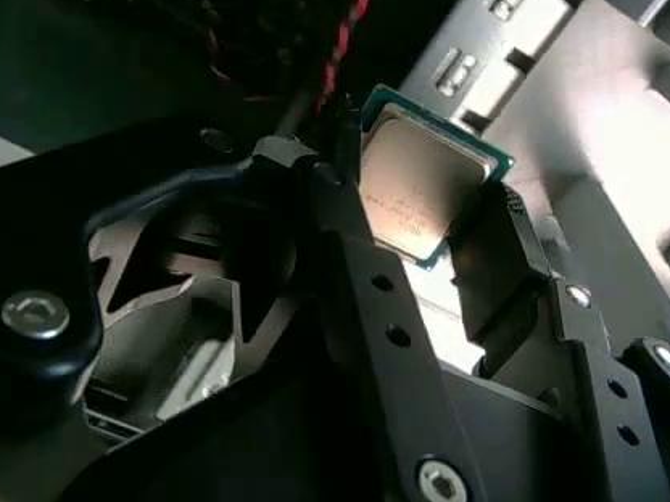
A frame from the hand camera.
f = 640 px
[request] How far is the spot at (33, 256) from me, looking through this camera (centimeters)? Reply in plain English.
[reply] Measured from the camera, the spot at (33, 256) is 7.3 cm away.
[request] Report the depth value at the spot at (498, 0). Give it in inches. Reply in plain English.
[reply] The depth of the spot at (498, 0) is 5.5 in.
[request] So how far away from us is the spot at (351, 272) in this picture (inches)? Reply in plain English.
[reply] The spot at (351, 272) appears at a camera distance of 3.4 in.
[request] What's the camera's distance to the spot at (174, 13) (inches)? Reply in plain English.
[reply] The range from the camera to the spot at (174, 13) is 11.4 in.
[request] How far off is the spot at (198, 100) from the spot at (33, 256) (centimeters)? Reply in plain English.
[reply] Measured point to point, the spot at (33, 256) and the spot at (198, 100) are 20.4 cm apart.
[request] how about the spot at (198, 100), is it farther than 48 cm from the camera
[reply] No.
